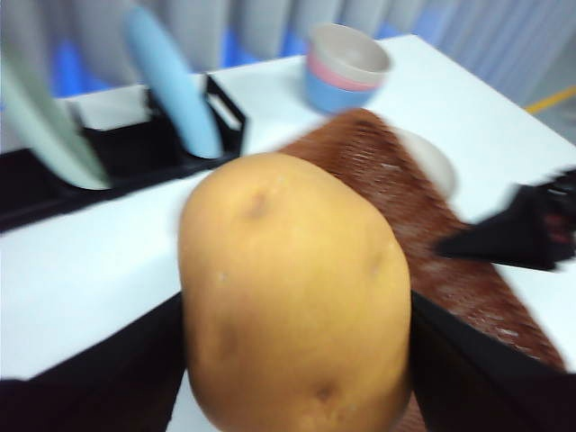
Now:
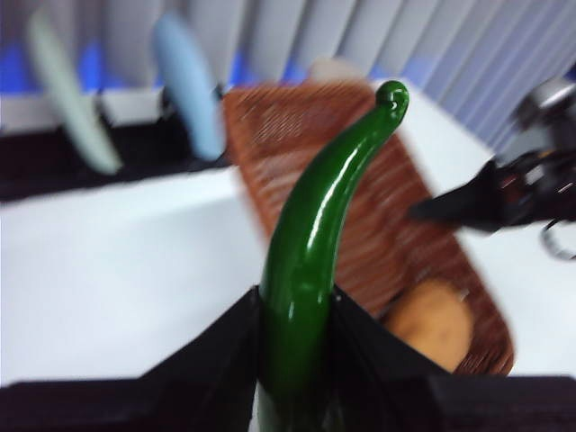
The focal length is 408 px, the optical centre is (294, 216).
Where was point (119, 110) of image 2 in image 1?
[101, 114]
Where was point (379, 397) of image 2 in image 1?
on the gripper
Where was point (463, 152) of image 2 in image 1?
[487, 115]
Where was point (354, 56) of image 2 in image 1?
[357, 18]
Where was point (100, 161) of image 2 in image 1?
[81, 181]
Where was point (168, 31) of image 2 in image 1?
[137, 24]
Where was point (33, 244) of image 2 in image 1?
[19, 283]
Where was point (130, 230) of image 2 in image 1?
[123, 254]
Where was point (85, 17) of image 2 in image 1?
[51, 14]
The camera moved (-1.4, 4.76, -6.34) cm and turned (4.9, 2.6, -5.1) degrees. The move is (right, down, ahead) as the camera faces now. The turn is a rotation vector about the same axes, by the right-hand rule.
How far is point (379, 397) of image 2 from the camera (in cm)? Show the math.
In image 1: it moves with the camera, so can't triangulate
Depth ~ 7.8 cm
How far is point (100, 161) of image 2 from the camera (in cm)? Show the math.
In image 1: (81, 181)
Lens distortion: small
Without the rotation = (81, 181) rotated by (-4.9, -2.6, 5.1) degrees = (61, 196)
Disparity in x = 61 - 100 = -39 px
Pixels from centre = 61 - 294 = -233 px
Depth = (focal length * move right - pixels from centre * move ahead) / disparity = (408 * (-1.4) - (-233) * (-6.34)) / (-39) = (-571.2 - 1477.22) / (-39) = -2048.42 / (-39) = 52.5 cm
